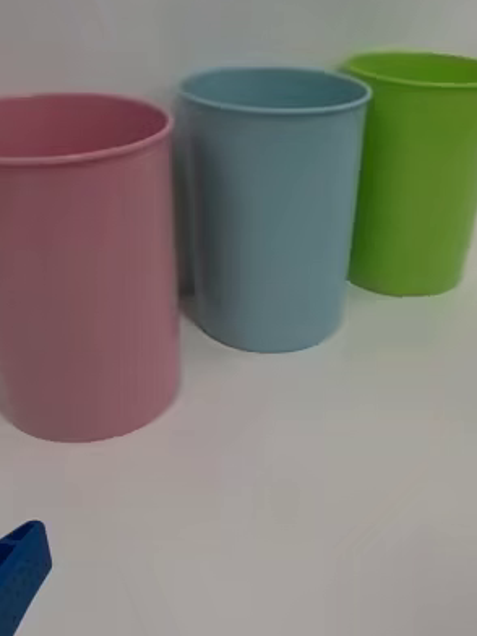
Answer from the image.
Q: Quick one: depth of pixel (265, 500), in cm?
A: 44.0 cm.
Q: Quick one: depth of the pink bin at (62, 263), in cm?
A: 42.1 cm.
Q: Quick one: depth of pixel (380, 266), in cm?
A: 68.8 cm.
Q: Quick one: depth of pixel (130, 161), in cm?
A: 40.7 cm.
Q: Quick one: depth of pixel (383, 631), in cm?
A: 34.5 cm.
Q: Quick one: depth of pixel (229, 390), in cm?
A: 55.7 cm.
